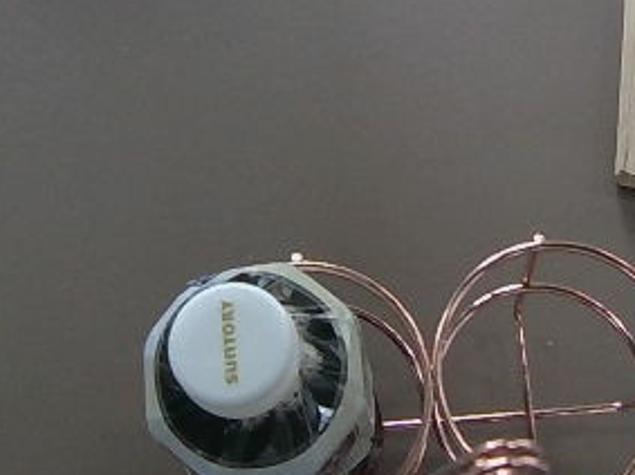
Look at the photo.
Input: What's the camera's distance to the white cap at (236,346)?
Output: I'd estimate 297 mm.
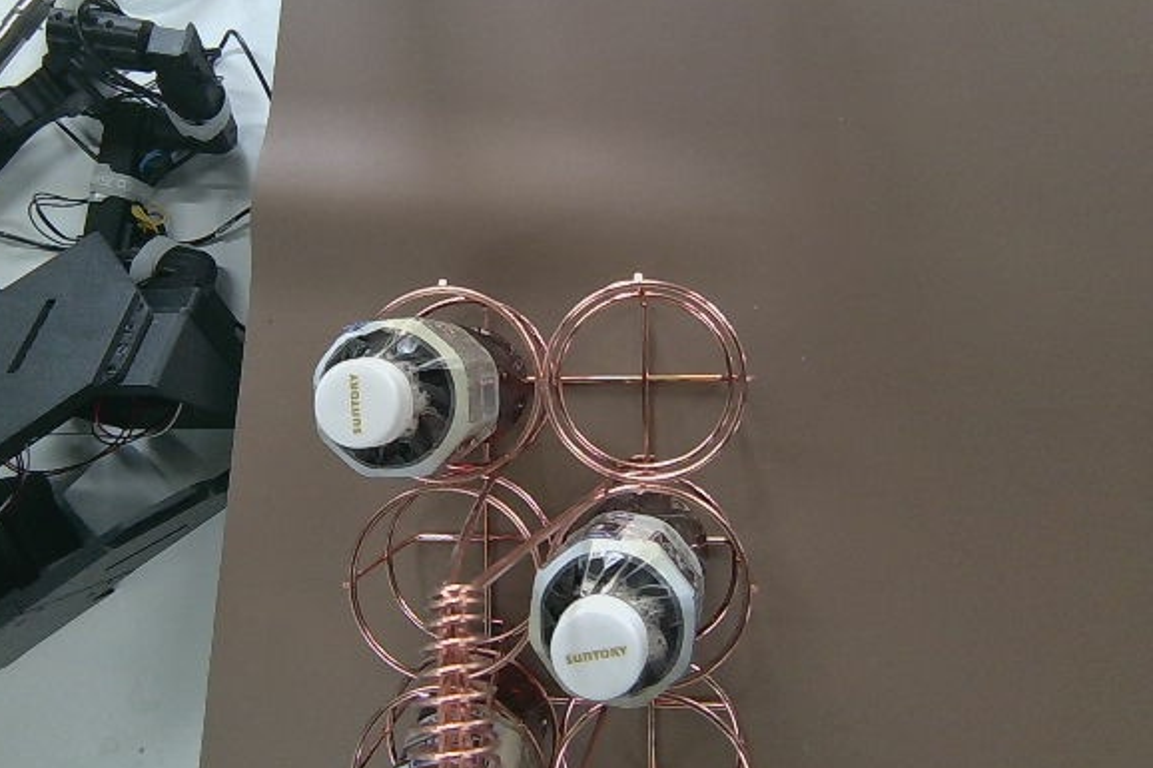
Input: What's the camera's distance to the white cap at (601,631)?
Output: I'd estimate 293 mm.
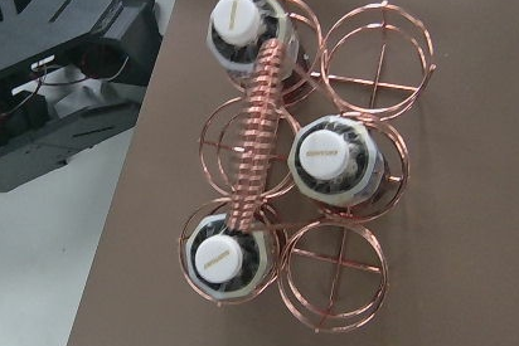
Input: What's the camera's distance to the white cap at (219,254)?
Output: I'd estimate 452 mm.
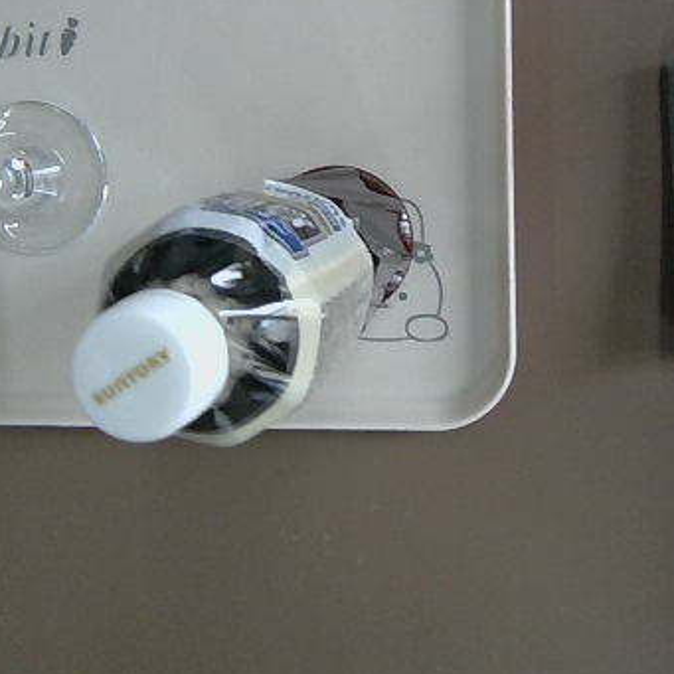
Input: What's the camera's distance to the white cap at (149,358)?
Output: I'd estimate 206 mm.
